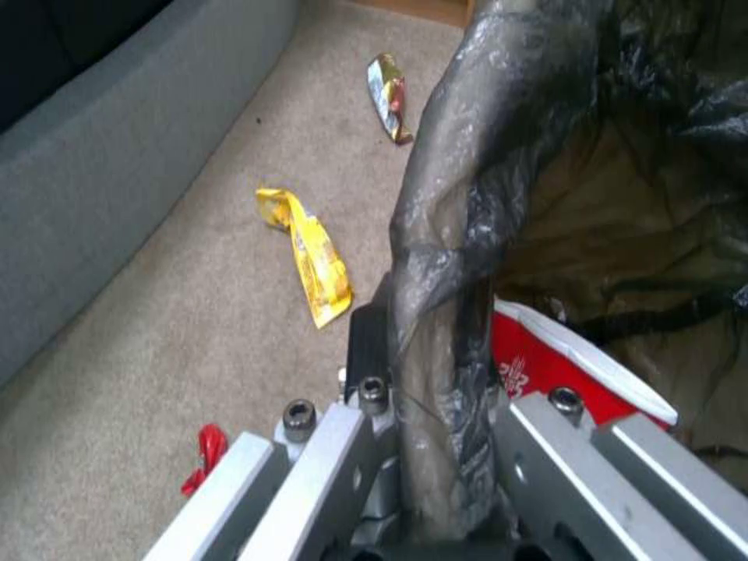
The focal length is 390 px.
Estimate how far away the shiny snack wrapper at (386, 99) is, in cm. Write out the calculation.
Actual size ≈ 5.7 cm
Endpoints: (374, 101), (403, 97)
Apparent size = √((403 - 374)² + (101 - 97)²) = 29 px
Depth = focal length · actual size / apparent size = 390 · 5.7 / 29 = 76.7 cm
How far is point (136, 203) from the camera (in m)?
0.519
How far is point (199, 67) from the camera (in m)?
0.573
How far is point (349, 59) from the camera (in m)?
0.848
